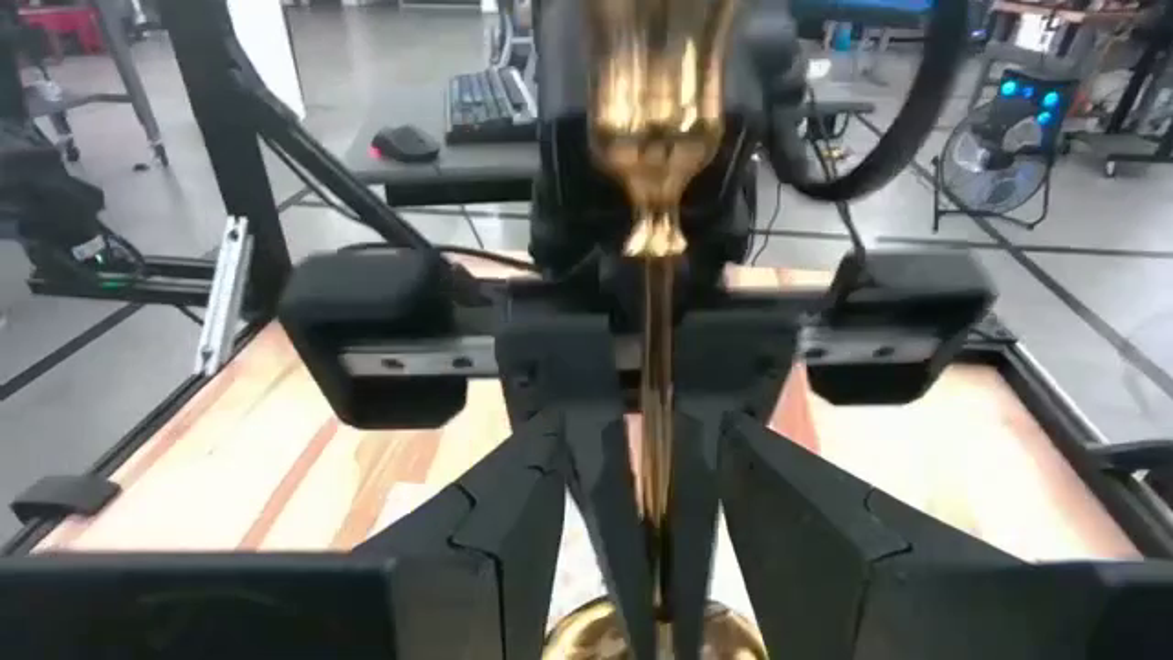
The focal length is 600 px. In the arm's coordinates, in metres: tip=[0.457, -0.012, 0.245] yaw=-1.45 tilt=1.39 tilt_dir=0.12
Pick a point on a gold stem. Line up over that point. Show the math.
Gold stem: pixel (657, 479)
Where the gripper would land: (636, 519)
Offset right in the picture ≈ 0.005 m
Offset up in the picture ≈ 0.010 m
Picture right, in the arm's axes = (cos(yaw), sin(yaw)) = (cos(-1.45), sin(-1.45)) = (0.121, -0.993)
Picture up, in the arm's axes = (-sin(yaw), cos(yaw)) = (0.993, 0.121)
Move = offset right * picture right + offset up * picture up = 0.005 * (0.121, -0.993) + 0.010 * (0.993, 0.121) = (0.011, -0.004) m
New position = tip + move = (0.457, -0.012) + (0.011, -0.004) = (0.468, -0.016) m
Length of the move = sqrt(0.011^2 + (-0.004)^2) = 0.012 m
Already lined up (within 0.02 m)? 0.012 < 0.02, so yes
